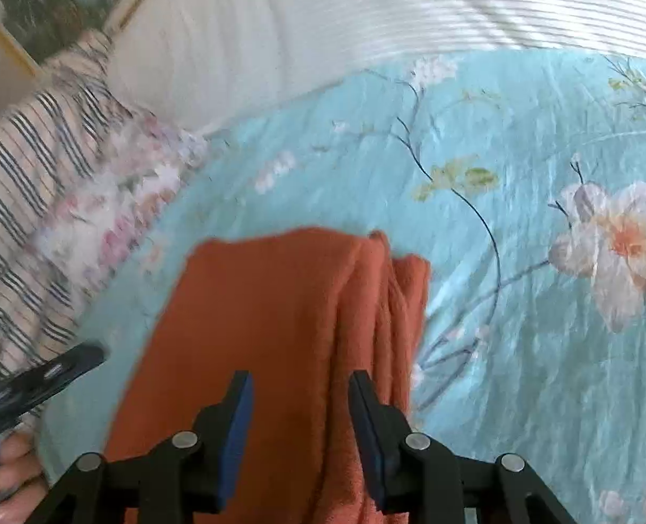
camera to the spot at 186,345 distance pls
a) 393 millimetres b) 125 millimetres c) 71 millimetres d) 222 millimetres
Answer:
d) 222 millimetres
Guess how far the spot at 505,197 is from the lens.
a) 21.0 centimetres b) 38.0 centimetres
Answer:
a) 21.0 centimetres
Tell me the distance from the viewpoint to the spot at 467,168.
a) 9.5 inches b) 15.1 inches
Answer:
a) 9.5 inches
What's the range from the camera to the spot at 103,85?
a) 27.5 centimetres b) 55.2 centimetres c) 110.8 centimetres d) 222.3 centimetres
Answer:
b) 55.2 centimetres
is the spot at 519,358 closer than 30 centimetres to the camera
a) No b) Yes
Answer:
b) Yes
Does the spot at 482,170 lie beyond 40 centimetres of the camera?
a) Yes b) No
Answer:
b) No
